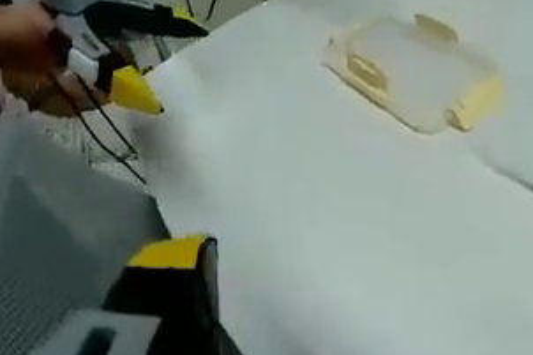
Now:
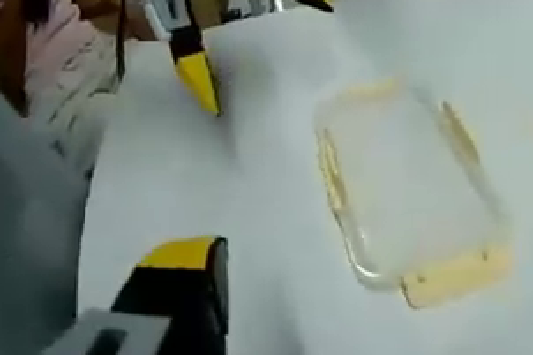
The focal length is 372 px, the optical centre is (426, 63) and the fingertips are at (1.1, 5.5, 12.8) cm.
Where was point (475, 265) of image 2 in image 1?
[487, 91]
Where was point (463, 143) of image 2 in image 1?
[441, 35]
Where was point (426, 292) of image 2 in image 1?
[468, 115]
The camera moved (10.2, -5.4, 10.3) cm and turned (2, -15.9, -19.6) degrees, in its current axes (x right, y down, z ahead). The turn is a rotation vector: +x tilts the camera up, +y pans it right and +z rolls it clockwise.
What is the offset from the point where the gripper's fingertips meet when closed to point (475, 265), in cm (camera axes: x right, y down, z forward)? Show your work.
In image 1: (487, 91)
Lens distortion: too large to triangulate
Depth by eye ~ 20.3 cm
Right of the camera ~ 3.0 cm
Down from the camera ~ 12.4 cm
From the fingertips = (right, down, depth) - fingertips = (3.0, 12.4, 20.3) - (1.1, 5.5, 12.8) = (1.9, 6.9, 7.5) cm
Between the fingers? no
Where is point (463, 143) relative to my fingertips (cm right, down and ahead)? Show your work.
In image 1: (441, 35)
Lens distortion: small
Without the rotation = (441, 35) rotated by (-2, 15.9, 19.6) degrees = (553, 72)
Disparity in x = 553 - 463 = 90 px
Pixels from centre = 553 - 426 = 127 px
Depth = (focal length * move right - pixels from centre * move ahead) / disparity = (372 * 10.2 - 127 * 10.3) / 90 = (3794.4 - 1308.1) / 90 = 2486.3 / 90 = 27.6 cm
Right of the camera ~ 2.8 cm
Down from the camera ~ 6.1 cm
From the fingertips = (right, down, depth) - fingertips = (2.8, 6.1, 27.6) - (1.1, 5.5, 12.8) = (1.7, 0.6, 14.8) cm
Between the fingers? no
